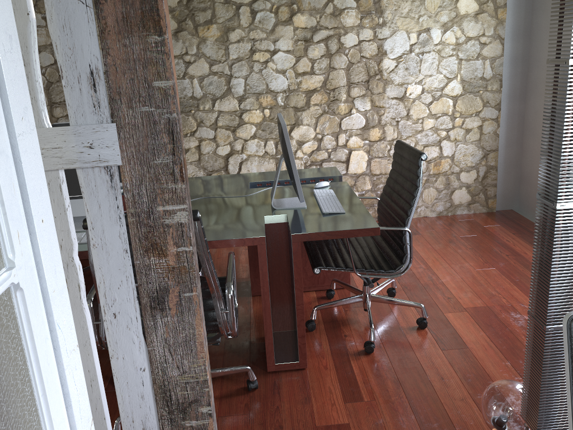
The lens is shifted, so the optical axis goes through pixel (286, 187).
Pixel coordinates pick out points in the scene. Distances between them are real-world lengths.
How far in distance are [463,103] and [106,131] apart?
3.66 metres

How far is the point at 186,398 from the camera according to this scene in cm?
162

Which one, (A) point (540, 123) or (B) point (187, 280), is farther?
(A) point (540, 123)

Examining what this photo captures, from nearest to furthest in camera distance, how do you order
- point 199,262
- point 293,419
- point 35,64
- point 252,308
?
point 35,64 → point 199,262 → point 293,419 → point 252,308

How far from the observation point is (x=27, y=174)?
1.03m

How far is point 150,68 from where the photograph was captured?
1340mm

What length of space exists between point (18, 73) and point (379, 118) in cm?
360

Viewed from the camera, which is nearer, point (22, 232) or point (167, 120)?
point (22, 232)

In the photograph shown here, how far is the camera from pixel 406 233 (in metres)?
2.56

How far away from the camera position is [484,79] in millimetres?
4311

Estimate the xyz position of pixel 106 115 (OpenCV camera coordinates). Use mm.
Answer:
(-498, -198, 1372)

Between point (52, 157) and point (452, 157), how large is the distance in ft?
12.4

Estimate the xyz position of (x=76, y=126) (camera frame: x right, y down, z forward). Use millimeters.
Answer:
(-578, -167, 1366)

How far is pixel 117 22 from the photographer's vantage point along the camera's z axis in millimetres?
1304

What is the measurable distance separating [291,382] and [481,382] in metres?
0.90

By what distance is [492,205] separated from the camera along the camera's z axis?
461 cm

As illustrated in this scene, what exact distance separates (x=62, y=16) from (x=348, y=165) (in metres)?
3.34

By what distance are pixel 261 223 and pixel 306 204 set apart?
369 mm

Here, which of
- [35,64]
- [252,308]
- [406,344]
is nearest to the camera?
[35,64]

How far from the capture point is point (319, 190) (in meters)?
2.97

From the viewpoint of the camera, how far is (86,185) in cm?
142

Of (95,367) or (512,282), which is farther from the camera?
(512,282)

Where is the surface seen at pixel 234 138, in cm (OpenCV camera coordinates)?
(-45, -42, 430)
